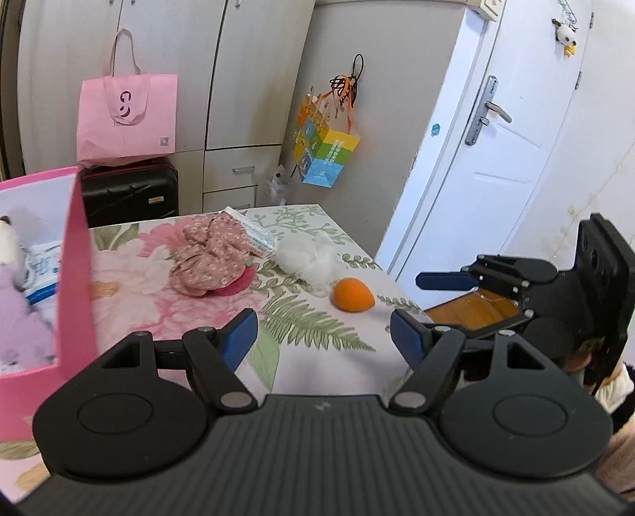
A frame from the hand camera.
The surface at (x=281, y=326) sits 0.318 metres from the camera.
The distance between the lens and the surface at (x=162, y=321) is 0.276 metres.
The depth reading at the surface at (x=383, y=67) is 0.719 metres.
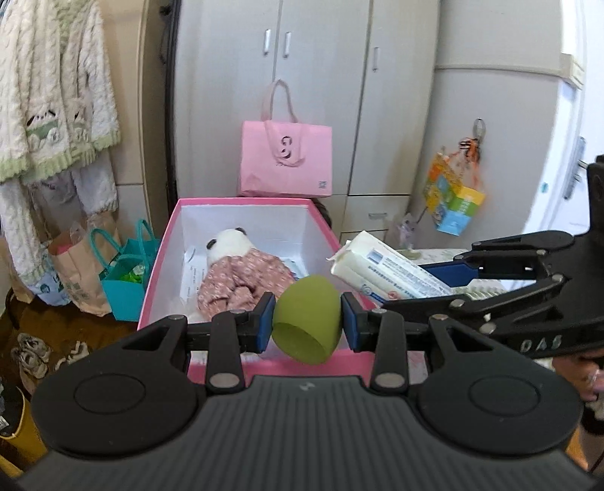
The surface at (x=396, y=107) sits 1.063 metres from the camera.
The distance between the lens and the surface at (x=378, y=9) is 0.823 metres.
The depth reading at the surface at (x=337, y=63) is 0.916 metres.
